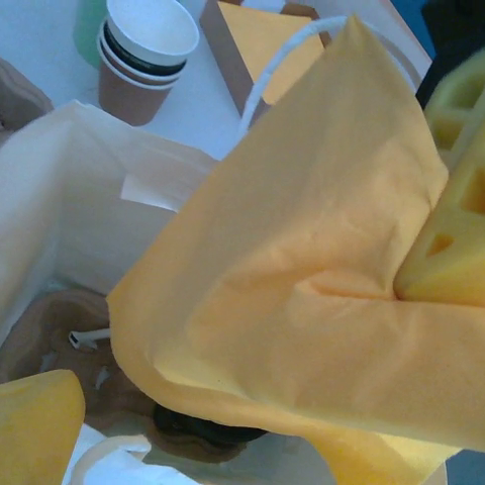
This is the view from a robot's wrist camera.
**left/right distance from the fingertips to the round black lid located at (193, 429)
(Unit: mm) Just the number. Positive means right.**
-60

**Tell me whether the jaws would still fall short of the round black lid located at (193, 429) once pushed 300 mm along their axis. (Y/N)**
N

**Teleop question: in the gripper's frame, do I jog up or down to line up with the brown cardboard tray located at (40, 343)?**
down

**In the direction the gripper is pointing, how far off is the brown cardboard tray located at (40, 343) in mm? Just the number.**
179

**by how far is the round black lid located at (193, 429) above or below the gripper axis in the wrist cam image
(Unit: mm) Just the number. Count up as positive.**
-175

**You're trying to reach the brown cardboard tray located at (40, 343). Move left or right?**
left

